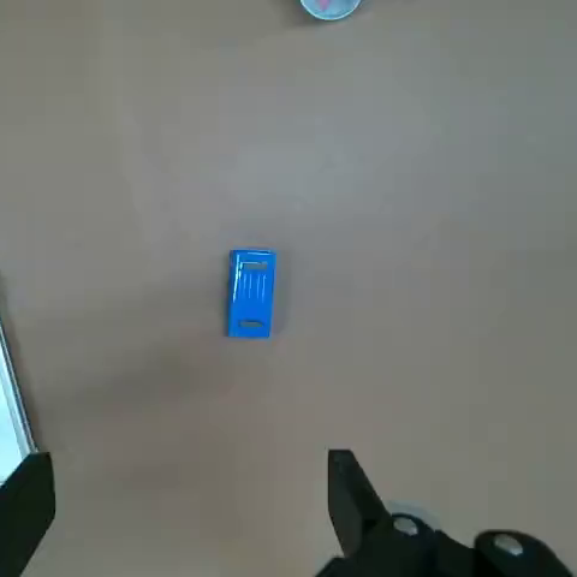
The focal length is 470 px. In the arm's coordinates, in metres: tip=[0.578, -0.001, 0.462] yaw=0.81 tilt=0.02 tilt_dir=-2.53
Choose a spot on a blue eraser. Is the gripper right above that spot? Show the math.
Blue eraser: at (251, 265)
Going straight down, the gripper lands at: (221, 293)
Offset right in the image: about 0.038 m
Offset up in the image: about 0.039 m
Image right, in the arm's axes = (cos(yaw), sin(yaw)) = (cos(0.81), sin(0.81)) = (0.689, 0.724)
Image up, in the arm's axes = (-sin(yaw), cos(yaw)) = (-0.724, 0.689)
Move = offset right * image right + offset up * image up = 0.038 * (0.689, 0.724) + 0.039 * (-0.724, 0.689) = (-0.002, 0.054) m
Target = tip + move = (0.578, -0.001) + (-0.002, 0.054) = (0.576, 0.053) m
Distance to move = sqrt((-0.002)^2 + 0.054^2) = 0.054 m
Lined up (within 0.02 m)? 0.054 >= 0.02, so no
